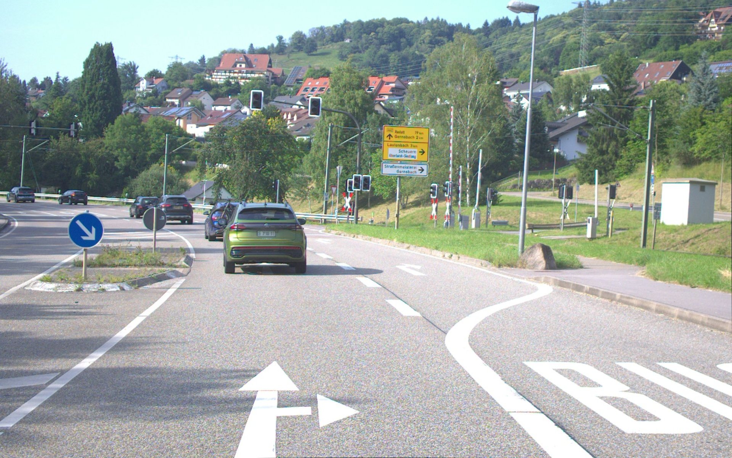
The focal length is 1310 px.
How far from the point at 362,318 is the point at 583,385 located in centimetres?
643

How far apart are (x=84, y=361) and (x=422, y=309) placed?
737cm

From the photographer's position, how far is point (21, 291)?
72.1 ft

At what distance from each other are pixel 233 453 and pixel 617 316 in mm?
11540

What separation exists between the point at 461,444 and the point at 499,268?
22738 millimetres

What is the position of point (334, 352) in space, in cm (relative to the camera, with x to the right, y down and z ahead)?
(-30, 134, 1374)

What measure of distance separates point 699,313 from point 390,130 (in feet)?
126

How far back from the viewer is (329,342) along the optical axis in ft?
48.7

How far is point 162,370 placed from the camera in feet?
40.2

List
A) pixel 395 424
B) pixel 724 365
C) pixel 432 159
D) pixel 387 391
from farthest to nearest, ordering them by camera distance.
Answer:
pixel 432 159
pixel 724 365
pixel 387 391
pixel 395 424

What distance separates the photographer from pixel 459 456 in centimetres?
821

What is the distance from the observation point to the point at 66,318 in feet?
56.9

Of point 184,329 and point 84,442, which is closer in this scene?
point 84,442

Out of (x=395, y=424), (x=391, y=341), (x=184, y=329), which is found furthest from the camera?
(x=184, y=329)

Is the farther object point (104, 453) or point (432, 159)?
point (432, 159)

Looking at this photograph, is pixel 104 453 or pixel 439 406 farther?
pixel 439 406

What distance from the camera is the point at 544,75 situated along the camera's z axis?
3312 centimetres

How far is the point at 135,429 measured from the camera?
359 inches

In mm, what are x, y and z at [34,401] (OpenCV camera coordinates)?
(-2596, 1388, 10293)

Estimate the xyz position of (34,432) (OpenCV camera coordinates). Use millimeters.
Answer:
(-2225, 1398, 8834)

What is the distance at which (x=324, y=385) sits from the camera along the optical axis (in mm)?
11367

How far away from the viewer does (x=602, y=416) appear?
9.82m

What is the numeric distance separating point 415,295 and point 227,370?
1041 centimetres
